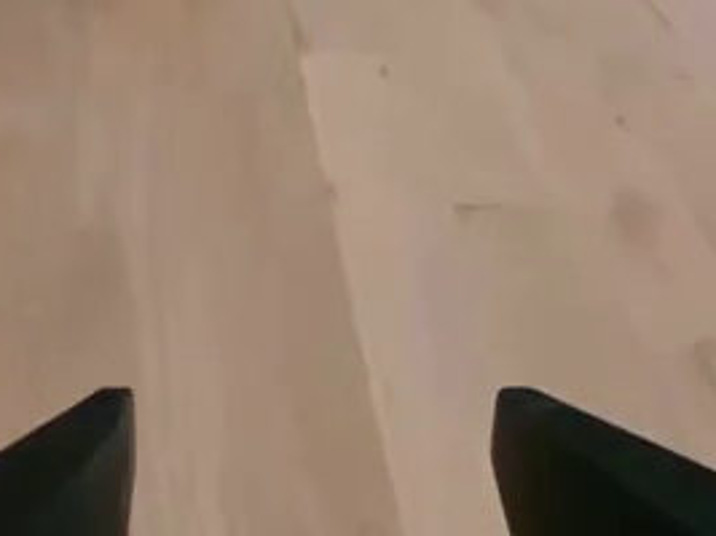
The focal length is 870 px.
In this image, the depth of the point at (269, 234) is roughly thirty centimetres.
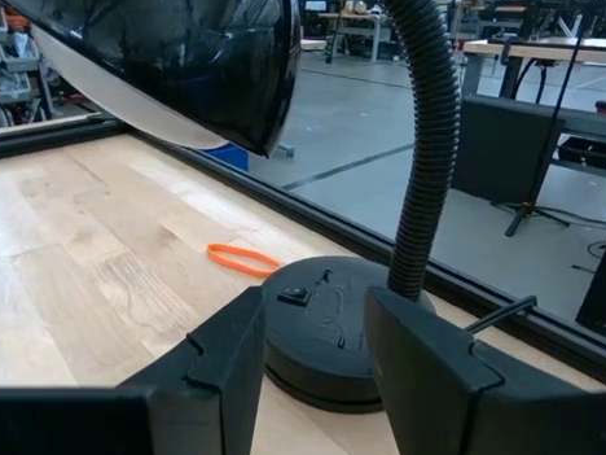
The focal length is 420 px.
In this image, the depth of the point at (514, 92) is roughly two hundred sixty-one centimetres.
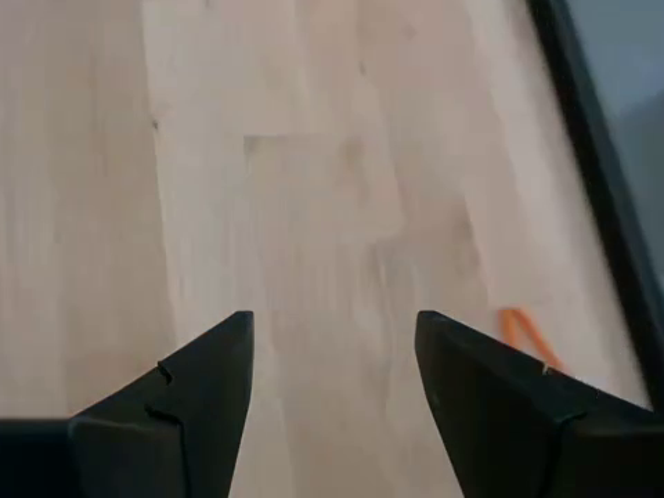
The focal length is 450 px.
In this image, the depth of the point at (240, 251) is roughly twenty-two centimetres.
